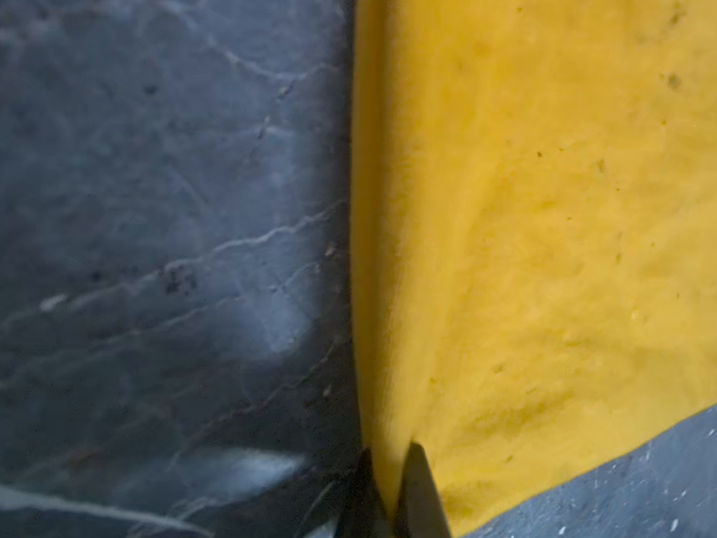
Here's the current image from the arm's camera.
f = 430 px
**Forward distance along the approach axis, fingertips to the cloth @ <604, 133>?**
Something like 3.7 centimetres.

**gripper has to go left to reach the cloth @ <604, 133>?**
nope

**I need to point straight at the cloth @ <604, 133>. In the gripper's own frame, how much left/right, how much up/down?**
Shift 4.9 centimetres to the right and 6.2 centimetres up.

